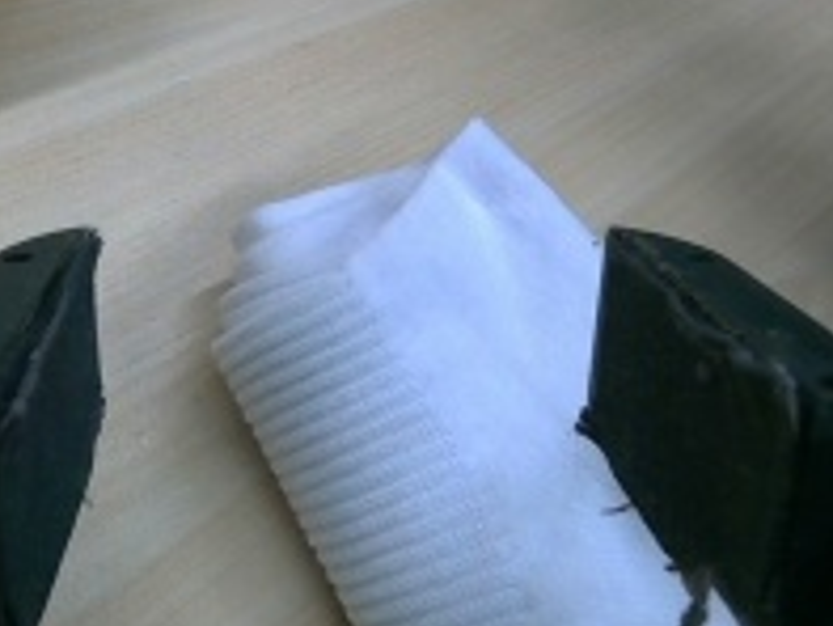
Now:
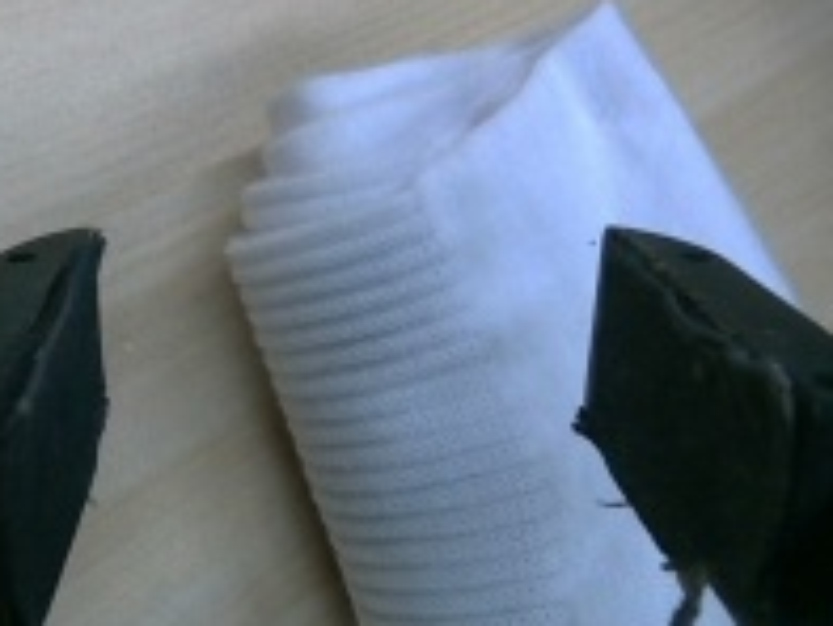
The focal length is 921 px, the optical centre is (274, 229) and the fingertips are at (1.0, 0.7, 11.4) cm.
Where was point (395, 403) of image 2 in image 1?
[356, 439]
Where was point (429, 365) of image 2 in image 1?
[377, 404]
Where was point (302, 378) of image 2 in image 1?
[281, 434]
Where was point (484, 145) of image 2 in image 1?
[394, 231]
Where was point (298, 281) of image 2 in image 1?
[266, 354]
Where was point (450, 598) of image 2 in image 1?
[425, 593]
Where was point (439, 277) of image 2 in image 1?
[375, 334]
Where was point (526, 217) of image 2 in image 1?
[437, 283]
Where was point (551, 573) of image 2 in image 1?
[511, 560]
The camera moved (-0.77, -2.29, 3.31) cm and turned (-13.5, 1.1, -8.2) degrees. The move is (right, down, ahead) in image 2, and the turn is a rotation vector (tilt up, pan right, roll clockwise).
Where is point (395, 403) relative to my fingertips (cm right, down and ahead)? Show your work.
In image 1: (356, 439)
Lens distortion: small
Corrected for the turn = (356, 439) rotated by (13.5, -1.1, 8.2) degrees = (322, 227)
Disparity in y = 227 - 403 = -176 px
Pixels from centre = 227 - 229 = -2 px
Depth = (focal length * move down - pixels from centre * move ahead) / disparity = (921 * (-2.29) - (-2) * 3.31) / (-176) = (-2109.09 - (-6.62)) / (-176) = -2102.47 / (-176) = 11.9 cm
Right of the camera = (x - centre x) * depth / focal length = (395 - 274) * 11.9 / 921 = 1.6 cm
Down from the camera = (y - centre y) * depth / focal length = (403 - 229) * 11.9 / 921 = 2.2 cm
Offset = (right, down, depth) - fingertips = (1.6, 2.2, 11.9) - (1.0, 0.7, 11.4) = (0.6, 1.5, 0.5) cm
Would closing now pinch that exact spot? maybe
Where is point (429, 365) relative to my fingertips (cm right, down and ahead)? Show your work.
In image 1: (377, 404)
Lens distortion: small
Corrected for the turn = (377, 404) rotated by (13.5, -1.1, 8.2) degrees = (347, 197)
Disparity in y = 197 - 365 = -168 px
Pixels from centre = 197 - 229 = -32 px
Depth = (focal length * move down - pixels from centre * move ahead) / disparity = (921 * (-2.29) - (-32) * 3.31) / (-168) = (-2109.09 - (-105.92)) / (-168) = -2003.17 / (-168) = 11.9 cm
Right of the camera = (x - centre x) * depth / focal length = (429 - 274) * 11.9 / 921 = 2.0 cm
Down from the camera = (y - centre y) * depth / focal length = (365 - 229) * 11.9 / 921 = 1.8 cm
Offset = (right, down, depth) - fingertips = (2.0, 1.8, 11.9) - (1.0, 0.7, 11.4) = (1.0, 1.1, 0.5) cm
Would closing now pinch that exact spot? maybe
